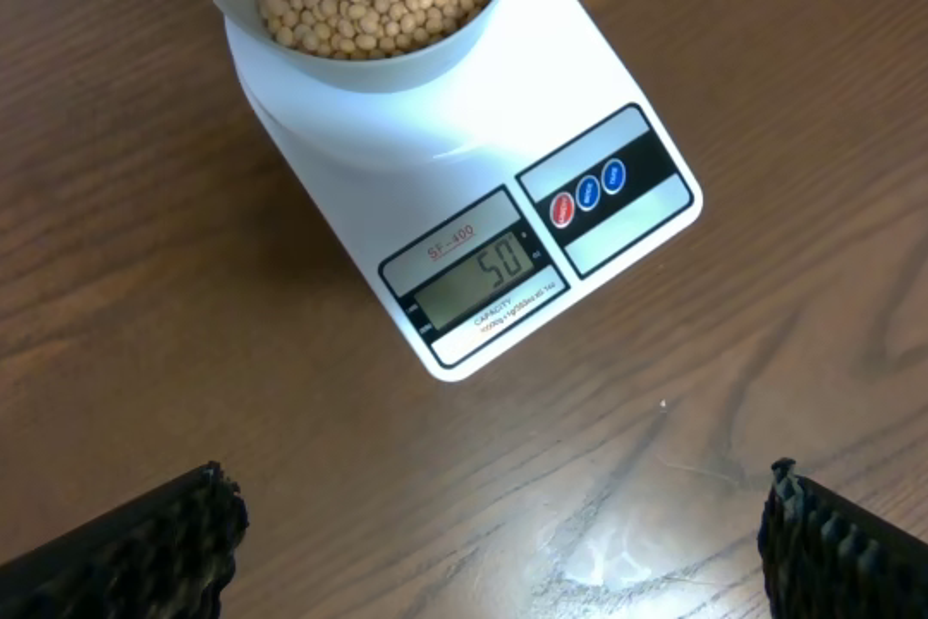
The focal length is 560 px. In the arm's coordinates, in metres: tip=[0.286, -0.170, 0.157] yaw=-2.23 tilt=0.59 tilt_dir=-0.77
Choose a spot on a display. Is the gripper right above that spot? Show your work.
Display: at (499, 263)
Where the gripper would land: (475, 429)
Error right in the image ≈ 0.009 m
Error up in the image ≈ 0.074 m
Image right, in the arm's axes = (cos(yaw), sin(yaw)) = (cos(-2.23), sin(-2.23)) = (-0.612, -0.790)
Image up, in the arm's axes = (-sin(yaw), cos(yaw)) = (0.790, -0.612)
Move = error right × image right + error up × image up = 0.009 × (-0.612, -0.790) + 0.074 × (0.790, -0.612) = (0.053, -0.052) m
New position = tip + move = (0.286, -0.170) + (0.053, -0.052) = (0.339, -0.222) m
Distance to move = √(0.053² + (-0.052)²) = 0.074 m
Lined up (within 0.02 m)? 0.074 ≥ 0.02, so no
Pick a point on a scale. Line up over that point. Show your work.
Scale: at (499, 181)
Where the gripper would land: (475, 429)
Error right in the image ≈ 0.007 m
Error up in the image ≈ 0.110 m
Image right, in the arm's axes = (cos(yaw), sin(yaw)) = (cos(-2.23), sin(-2.23)) = (-0.612, -0.790)
Image up, in the arm's axes = (-sin(yaw), cos(yaw)) = (0.790, -0.612)
Move = error right × image right + error up × image up = 0.007 × (-0.612, -0.790) + 0.110 × (0.790, -0.612) = (0.083, -0.073) m
New position = tip + move = (0.286, -0.170) + (0.083, -0.073) = (0.369, -0.243) m
Distance to move = √(0.083² + (-0.073)²) = 0.111 m
Lined up to begin with (within 0.02 m)? 0.111 ≥ 0.02, so no
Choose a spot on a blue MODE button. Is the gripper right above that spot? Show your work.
Blue MODE button: at (614, 174)
Where the gripper would land: (475, 429)
Error right in the image ≈ 0.060 m
Error up in the image ≈ 0.116 m
Image right, in the arm's axes = (cos(yaw), sin(yaw)) = (cos(-2.23), sin(-2.23)) = (-0.612, -0.790)
Image up, in the arm's axes = (-sin(yaw), cos(yaw)) = (0.790, -0.612)
Move = error right × image right + error up × image up = 0.060 × (-0.612, -0.790) + 0.116 × (0.790, -0.612) = (0.055, -0.118) m
New position = tip + move = (0.286, -0.170) + (0.055, -0.118) = (0.341, -0.288) m
Distance to move = √(0.055² + (-0.118)²) = 0.130 m
Lined up (within 0.02 m)? 0.130 ≥ 0.02, so no
